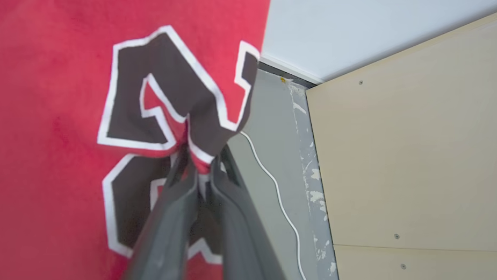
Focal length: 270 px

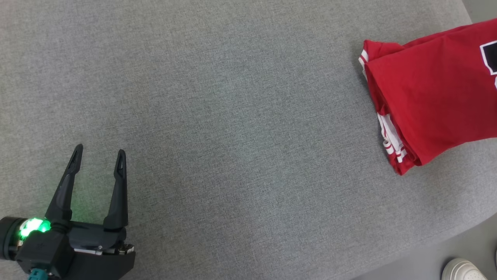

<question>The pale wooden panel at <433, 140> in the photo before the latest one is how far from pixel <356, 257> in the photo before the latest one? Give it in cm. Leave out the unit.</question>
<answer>43.4</answer>
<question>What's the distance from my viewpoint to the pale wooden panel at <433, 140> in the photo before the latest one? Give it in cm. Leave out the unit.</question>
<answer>79.1</answer>
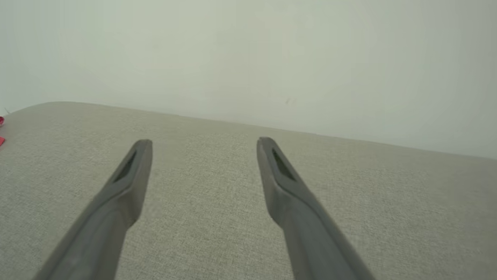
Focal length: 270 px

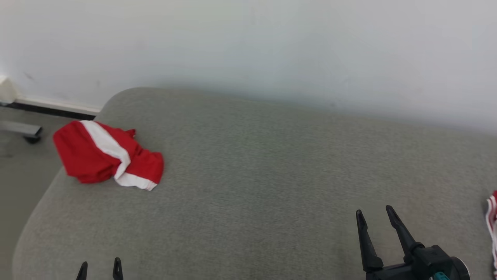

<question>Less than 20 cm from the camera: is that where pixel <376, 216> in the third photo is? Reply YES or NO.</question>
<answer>NO</answer>
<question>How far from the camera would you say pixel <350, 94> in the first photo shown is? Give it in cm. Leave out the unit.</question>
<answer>95.8</answer>
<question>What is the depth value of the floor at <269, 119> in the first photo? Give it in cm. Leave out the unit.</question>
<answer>87.8</answer>
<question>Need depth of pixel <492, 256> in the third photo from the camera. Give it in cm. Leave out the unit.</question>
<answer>23.3</answer>
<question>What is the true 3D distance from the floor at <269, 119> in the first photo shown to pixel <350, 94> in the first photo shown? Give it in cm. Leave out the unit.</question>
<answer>30.8</answer>
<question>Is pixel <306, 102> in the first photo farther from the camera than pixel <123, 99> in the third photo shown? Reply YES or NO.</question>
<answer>YES</answer>
